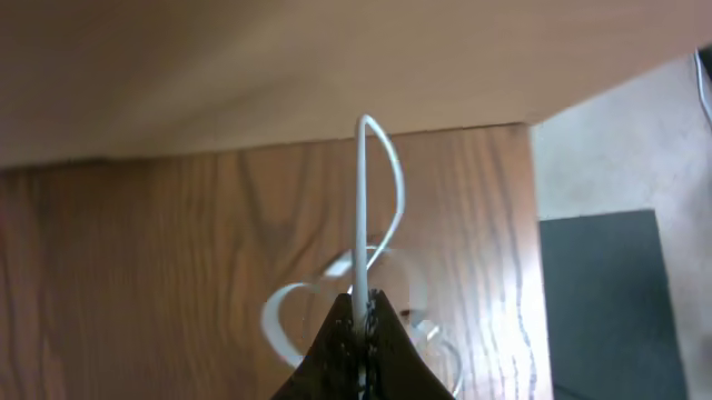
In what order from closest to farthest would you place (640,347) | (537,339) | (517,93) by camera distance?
(517,93) < (537,339) < (640,347)

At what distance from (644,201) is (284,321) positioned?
4.267 feet

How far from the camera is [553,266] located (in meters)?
1.135

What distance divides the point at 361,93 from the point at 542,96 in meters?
0.133

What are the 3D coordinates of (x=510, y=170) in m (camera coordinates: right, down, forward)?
(0.143, -0.025, 0.326)

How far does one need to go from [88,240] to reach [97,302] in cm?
5.9

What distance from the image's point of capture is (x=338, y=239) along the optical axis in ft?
1.076

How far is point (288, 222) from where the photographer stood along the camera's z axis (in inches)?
12.96

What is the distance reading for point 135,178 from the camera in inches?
13.13

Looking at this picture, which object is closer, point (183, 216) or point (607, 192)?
point (183, 216)

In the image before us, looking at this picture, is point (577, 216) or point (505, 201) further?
point (577, 216)

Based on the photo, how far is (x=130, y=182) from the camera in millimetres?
333

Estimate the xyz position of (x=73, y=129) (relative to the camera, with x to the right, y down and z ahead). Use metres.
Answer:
(-0.190, -0.047, 0.244)

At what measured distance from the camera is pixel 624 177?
115.5 cm

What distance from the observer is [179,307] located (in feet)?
1.087

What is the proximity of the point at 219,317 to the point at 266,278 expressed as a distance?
57 millimetres

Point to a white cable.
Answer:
(364, 211)

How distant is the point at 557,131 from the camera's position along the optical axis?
1.163 meters
